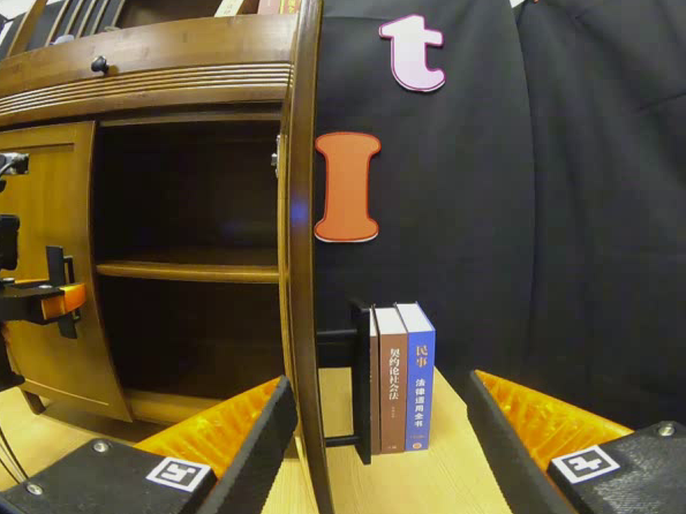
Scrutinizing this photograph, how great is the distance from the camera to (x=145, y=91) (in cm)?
39.4

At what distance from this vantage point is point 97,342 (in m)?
0.451

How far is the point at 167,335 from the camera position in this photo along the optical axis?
0.849 m

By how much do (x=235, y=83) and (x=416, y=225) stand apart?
0.658m

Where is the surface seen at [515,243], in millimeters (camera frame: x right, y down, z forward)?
(488, -31, 968)

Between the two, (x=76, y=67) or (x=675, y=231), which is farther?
(x=675, y=231)

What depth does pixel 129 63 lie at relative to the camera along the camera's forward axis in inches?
15.24

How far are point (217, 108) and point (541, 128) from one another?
0.949 metres

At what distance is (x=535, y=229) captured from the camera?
98.3cm

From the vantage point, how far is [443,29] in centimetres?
88.5

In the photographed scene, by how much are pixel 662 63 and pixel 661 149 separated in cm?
24.9

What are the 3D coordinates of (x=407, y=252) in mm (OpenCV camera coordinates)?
(168, -10, 958)

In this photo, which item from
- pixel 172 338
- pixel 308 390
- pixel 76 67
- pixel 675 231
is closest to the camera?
pixel 308 390

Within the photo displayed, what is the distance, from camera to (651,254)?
633 mm

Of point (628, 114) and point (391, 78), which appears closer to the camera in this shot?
point (628, 114)

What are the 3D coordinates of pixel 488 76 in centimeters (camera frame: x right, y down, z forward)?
(42.5, -58.9, 90.1)

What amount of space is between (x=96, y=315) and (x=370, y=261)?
67.3 centimetres

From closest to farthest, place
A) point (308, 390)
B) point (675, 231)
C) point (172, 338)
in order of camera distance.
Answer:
point (308, 390)
point (675, 231)
point (172, 338)

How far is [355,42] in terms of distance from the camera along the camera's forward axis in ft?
2.867

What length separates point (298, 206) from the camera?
0.520 feet

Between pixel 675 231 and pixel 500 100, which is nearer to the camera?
pixel 675 231

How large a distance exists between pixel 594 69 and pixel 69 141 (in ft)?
3.937

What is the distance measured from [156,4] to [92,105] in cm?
67.1
